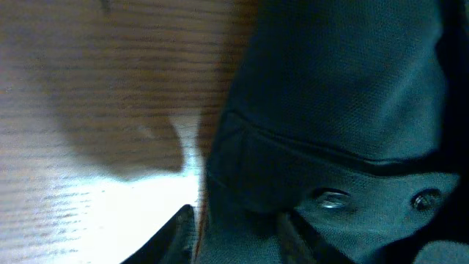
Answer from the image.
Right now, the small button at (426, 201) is 0.09 meters from the gripper tips.
